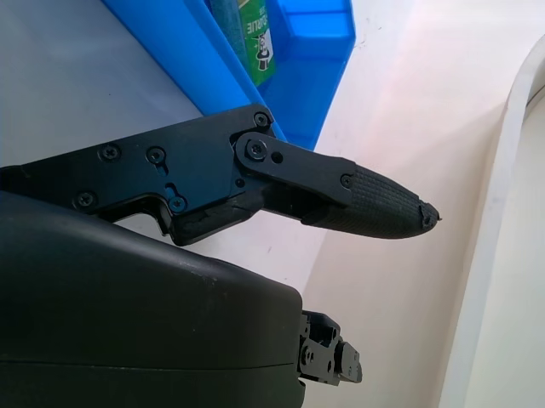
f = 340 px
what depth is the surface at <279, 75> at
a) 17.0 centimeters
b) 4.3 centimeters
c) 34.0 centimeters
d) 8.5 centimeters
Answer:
c)
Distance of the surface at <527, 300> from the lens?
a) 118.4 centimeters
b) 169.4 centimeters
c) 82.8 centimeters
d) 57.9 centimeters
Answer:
d)
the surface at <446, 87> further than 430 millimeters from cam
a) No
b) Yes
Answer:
b)
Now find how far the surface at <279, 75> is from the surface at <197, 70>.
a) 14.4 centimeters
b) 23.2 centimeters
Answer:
a)
